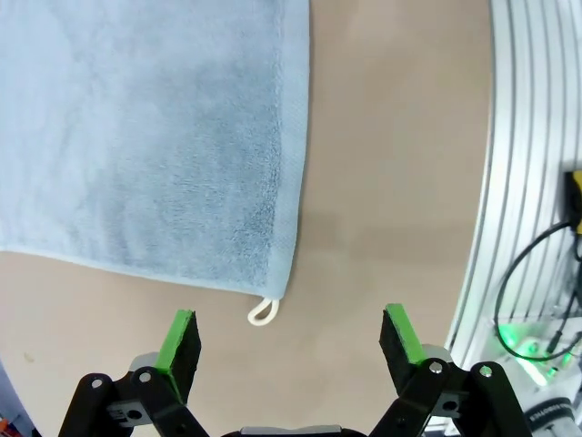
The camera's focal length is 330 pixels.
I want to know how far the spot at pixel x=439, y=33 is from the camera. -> 0.188 meters, roughly.
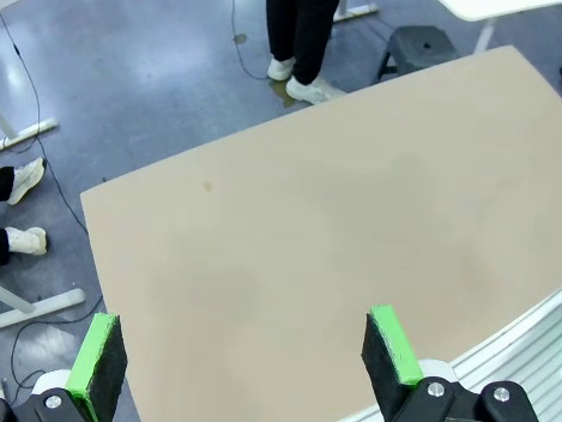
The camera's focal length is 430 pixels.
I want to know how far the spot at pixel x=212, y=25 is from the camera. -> 2.389 meters, roughly.
